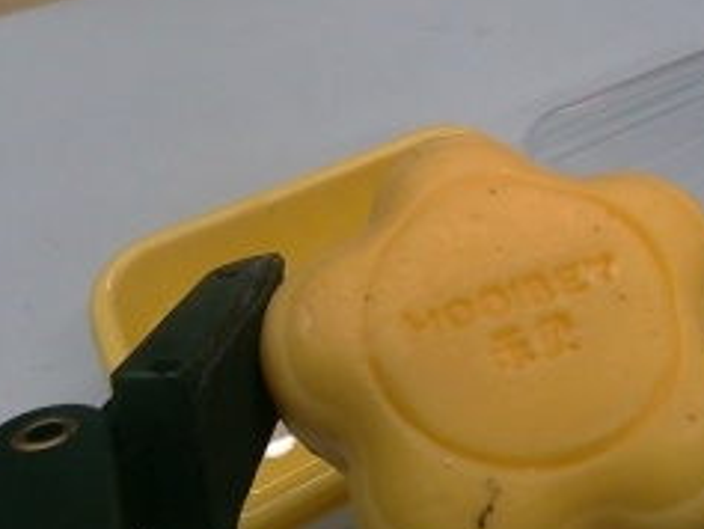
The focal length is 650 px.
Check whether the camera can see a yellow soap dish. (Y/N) Y
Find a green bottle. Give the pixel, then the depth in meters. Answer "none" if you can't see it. none
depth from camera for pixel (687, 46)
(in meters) 0.277 metres
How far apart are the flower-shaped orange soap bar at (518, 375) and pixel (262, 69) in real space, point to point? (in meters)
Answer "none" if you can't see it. 0.249 metres
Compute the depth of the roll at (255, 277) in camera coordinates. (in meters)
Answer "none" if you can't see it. none
